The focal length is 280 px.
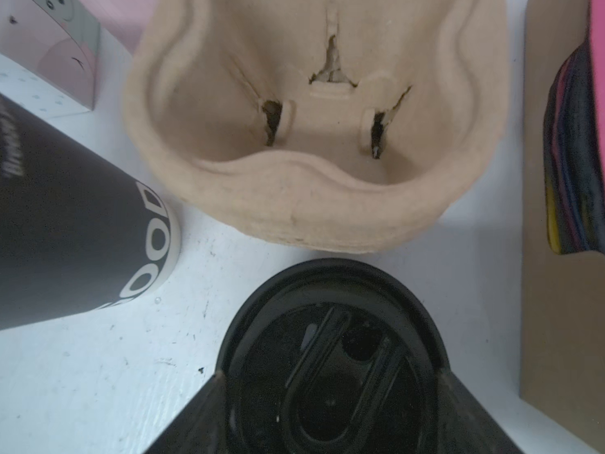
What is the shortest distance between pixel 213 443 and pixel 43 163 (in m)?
0.09

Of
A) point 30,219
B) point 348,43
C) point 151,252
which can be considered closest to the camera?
point 30,219

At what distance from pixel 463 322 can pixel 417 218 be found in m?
0.09

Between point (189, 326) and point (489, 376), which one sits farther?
point (189, 326)

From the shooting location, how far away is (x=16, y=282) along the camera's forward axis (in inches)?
3.25

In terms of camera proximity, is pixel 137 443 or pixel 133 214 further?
pixel 137 443

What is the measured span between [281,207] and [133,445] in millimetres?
160

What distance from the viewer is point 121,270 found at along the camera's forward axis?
120 mm

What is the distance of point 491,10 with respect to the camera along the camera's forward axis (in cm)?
7.7

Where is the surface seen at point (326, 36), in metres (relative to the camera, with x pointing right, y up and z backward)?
(0.010, 0.072, -0.112)

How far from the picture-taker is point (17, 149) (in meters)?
0.08

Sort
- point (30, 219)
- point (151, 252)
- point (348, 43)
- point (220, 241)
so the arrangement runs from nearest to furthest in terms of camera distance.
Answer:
point (30, 219) → point (348, 43) → point (151, 252) → point (220, 241)

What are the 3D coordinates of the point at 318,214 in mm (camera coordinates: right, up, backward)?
(5, 3, -71)

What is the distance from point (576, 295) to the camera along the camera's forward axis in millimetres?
98

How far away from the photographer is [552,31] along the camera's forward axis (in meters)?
0.12

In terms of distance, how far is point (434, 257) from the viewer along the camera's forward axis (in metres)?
0.14

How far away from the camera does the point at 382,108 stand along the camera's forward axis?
0.387 ft

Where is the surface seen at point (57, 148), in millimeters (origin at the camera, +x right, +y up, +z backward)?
(-75, 23, -91)

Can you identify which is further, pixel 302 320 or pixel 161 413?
pixel 161 413

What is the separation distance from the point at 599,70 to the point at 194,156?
138 millimetres

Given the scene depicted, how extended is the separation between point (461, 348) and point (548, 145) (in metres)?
0.10

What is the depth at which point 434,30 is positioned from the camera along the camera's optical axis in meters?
0.09

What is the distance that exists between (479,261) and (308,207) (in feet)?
0.37
